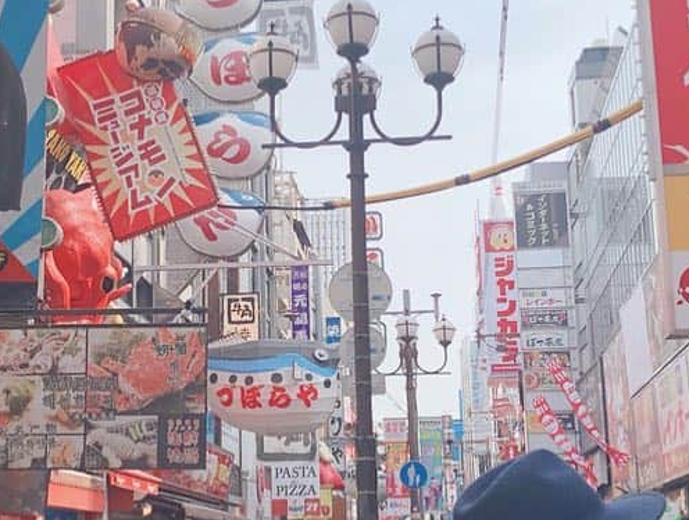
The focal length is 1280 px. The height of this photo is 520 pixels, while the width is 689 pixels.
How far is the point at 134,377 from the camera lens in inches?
638

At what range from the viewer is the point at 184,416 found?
642 inches

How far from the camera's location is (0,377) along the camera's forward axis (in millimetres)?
16647

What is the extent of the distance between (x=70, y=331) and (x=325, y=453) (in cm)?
4677

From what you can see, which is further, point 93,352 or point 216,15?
point 216,15

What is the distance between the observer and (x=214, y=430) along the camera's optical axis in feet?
131

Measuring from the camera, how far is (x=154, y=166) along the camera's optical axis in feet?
56.5

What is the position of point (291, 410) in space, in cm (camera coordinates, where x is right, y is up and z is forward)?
(-86, -242, 2042)

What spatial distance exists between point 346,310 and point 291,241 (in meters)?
55.3

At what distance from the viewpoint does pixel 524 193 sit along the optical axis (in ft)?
237

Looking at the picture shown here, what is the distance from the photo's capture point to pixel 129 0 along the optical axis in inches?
1190

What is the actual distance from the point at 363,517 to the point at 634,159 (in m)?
29.1

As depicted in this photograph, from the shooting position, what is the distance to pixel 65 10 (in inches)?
1168

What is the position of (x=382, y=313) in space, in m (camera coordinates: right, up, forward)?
(0.81, -1.14, 27.18)

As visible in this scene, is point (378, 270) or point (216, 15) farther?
point (378, 270)

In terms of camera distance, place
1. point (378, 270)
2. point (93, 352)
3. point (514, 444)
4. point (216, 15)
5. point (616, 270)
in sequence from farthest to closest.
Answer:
point (514, 444) → point (616, 270) → point (378, 270) → point (216, 15) → point (93, 352)

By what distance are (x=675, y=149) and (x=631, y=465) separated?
25459 millimetres

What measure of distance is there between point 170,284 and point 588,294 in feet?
79.9

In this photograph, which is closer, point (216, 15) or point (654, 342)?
point (216, 15)

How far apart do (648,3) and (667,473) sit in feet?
61.6

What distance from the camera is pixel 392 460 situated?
242 ft

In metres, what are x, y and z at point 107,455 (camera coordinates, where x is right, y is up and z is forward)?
(-3.08, -2.54, 16.44)

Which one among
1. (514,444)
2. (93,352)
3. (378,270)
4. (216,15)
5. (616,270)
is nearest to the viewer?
(93,352)
